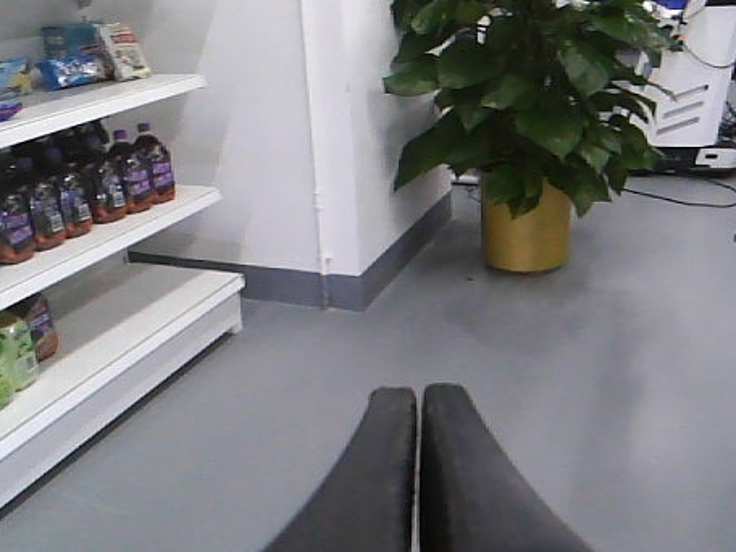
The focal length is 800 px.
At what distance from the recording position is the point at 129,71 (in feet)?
6.762

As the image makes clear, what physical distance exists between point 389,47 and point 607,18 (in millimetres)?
636

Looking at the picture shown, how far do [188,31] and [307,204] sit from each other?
0.583m

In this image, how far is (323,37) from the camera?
2102 millimetres

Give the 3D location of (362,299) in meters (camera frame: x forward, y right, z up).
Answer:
(2.365, -0.018, -0.069)

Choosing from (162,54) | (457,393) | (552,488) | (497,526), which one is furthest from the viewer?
(162,54)

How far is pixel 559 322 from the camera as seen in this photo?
2.230m

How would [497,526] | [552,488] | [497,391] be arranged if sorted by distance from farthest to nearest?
[497,391] > [552,488] > [497,526]

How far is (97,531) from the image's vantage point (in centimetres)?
157.0

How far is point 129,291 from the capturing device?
2.189m

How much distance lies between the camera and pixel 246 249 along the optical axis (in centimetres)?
245.5

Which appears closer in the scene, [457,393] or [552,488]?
[457,393]

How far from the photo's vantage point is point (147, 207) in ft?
6.589

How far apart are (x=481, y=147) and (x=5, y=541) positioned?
60.19 inches

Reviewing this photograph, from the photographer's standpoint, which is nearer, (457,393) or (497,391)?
(457,393)

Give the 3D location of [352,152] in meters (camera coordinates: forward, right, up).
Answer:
(2.196, -0.044, 0.341)

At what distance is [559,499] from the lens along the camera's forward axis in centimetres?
154.7

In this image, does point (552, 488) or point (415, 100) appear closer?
point (552, 488)

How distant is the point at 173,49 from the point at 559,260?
1332 mm

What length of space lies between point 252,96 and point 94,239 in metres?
0.661

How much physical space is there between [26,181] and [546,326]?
1.345 meters

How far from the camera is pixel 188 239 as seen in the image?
2530mm

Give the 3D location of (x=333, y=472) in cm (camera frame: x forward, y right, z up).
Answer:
(9.1, -0.4, -2.2)
